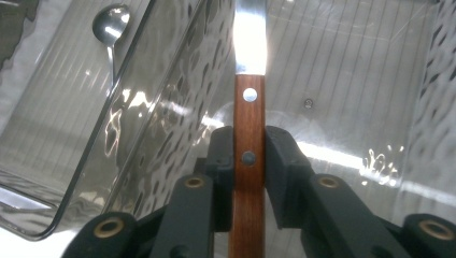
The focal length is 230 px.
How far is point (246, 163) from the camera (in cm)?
8.9
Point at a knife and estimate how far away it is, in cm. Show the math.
Pixel: (248, 29)
Opposite edges: (235, 128), (264, 129)
Span in pixels = sqrt((264 - 235)^2 + (129 - 128)^2) = 29 px
True span: about 1.1 cm
Depth = focal length * true span / span in pixels = 230 * 1.1 / 29 = 8.7 cm
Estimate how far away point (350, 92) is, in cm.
18.3
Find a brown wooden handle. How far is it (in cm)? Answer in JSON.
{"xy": [247, 228], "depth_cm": 8.8}
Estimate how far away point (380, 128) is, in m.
0.173
